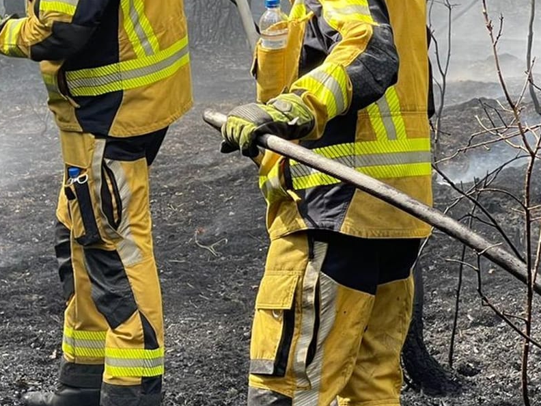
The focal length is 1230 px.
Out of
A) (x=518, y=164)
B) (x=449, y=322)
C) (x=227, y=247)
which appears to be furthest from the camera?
(x=518, y=164)

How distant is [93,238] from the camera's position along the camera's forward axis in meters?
4.60

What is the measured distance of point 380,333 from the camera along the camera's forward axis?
3.54 metres

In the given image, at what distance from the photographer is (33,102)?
39.0ft

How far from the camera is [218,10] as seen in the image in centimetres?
1354

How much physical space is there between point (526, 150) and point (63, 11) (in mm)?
2532

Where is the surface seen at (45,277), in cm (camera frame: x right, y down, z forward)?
(-125, 42, 674)

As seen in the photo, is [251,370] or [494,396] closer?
[251,370]

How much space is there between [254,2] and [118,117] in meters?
13.1

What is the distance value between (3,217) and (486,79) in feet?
23.7

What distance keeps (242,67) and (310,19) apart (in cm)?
945

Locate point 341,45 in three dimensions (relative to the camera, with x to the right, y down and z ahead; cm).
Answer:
(18, -40, 315)

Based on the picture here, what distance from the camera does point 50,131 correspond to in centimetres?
1072

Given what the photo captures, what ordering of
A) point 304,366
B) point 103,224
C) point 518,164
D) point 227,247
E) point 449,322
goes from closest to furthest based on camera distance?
point 304,366
point 103,224
point 449,322
point 227,247
point 518,164

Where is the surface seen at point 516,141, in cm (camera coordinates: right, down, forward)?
(160, -41, 820)

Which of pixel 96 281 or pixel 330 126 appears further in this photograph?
pixel 96 281

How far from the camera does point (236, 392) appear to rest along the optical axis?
517 cm

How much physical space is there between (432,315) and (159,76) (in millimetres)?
2090

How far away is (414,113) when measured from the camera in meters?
3.41

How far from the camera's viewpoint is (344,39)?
3165mm

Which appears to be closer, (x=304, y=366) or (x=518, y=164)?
(x=304, y=366)

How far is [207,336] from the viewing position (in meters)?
5.84

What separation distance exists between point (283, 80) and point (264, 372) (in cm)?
80
